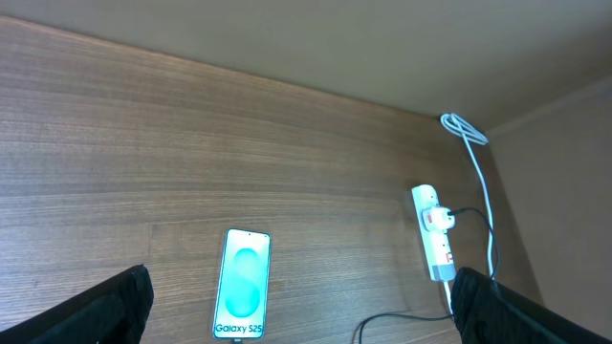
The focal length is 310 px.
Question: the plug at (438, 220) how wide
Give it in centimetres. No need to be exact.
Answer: about 6 centimetres

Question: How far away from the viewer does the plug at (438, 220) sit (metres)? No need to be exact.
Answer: about 0.63 metres

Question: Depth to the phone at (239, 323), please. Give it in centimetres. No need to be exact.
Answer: about 42 centimetres

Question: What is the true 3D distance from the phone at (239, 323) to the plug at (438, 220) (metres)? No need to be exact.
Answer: about 0.43 metres

